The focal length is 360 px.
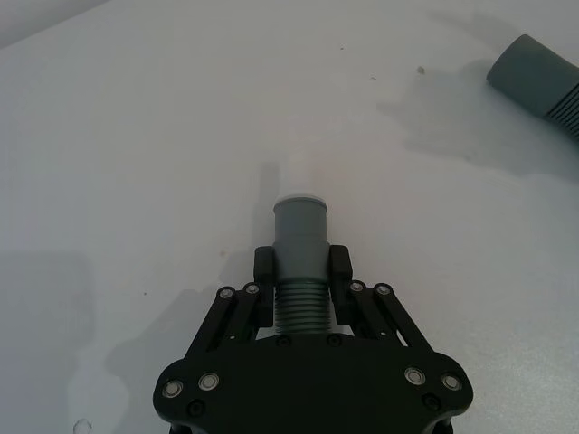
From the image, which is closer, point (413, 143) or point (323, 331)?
point (323, 331)

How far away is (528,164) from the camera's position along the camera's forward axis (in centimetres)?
21.0

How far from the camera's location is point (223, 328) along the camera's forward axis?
0.468 feet

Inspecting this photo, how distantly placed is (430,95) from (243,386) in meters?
0.207

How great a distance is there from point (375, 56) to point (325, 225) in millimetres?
140

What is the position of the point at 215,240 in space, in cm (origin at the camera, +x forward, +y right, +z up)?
(19.9, -4.1, -1.2)

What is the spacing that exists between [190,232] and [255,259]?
0.055 meters

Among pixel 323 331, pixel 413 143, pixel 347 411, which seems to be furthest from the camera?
pixel 413 143

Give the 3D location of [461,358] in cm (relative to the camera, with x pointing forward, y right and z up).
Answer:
(16.7, 8.2, -6.6)

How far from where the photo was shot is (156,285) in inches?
7.60

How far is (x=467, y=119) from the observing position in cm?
22.0

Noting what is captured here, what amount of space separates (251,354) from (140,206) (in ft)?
0.423

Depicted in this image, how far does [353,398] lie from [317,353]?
1.8 centimetres

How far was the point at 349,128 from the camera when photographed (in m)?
0.221

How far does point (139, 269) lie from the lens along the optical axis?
0.196 m

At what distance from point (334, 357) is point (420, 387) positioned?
1.03 inches

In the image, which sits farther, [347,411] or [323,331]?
[323,331]

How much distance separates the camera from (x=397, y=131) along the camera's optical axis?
219mm

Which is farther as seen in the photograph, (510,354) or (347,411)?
(510,354)

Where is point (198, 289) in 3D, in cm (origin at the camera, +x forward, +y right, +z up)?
(19.1, -4.8, -3.8)

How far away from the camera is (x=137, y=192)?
0.209m

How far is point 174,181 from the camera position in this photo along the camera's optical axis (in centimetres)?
21.0

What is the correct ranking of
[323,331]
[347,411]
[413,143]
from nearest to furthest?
[347,411]
[323,331]
[413,143]
